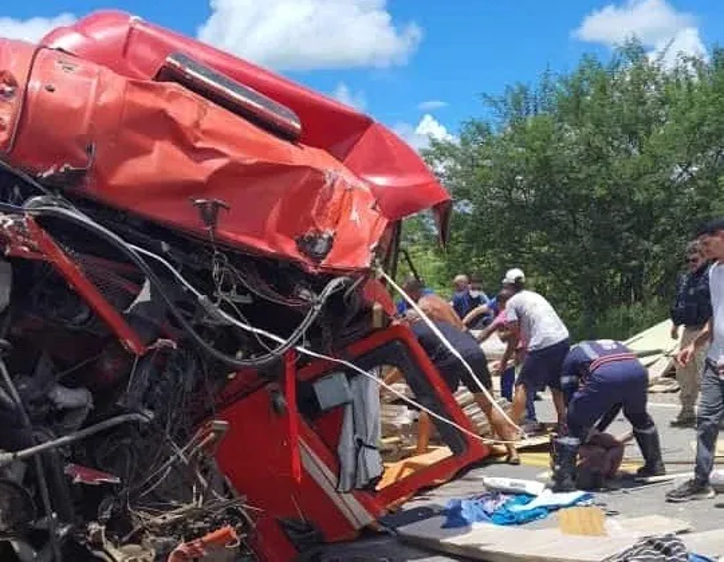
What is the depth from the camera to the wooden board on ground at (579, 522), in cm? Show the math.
Opposite edges: (558, 522), (605, 520)
Real size across the view ≈ 25.9 cm
Apparent size = √((605 - 558)² + (522 - 520)²) = 47 px
Focal length ≈ 1120 px
Depth = focal length × real size / apparent size = 1120 × 25.9 / 47 = 617.2 cm
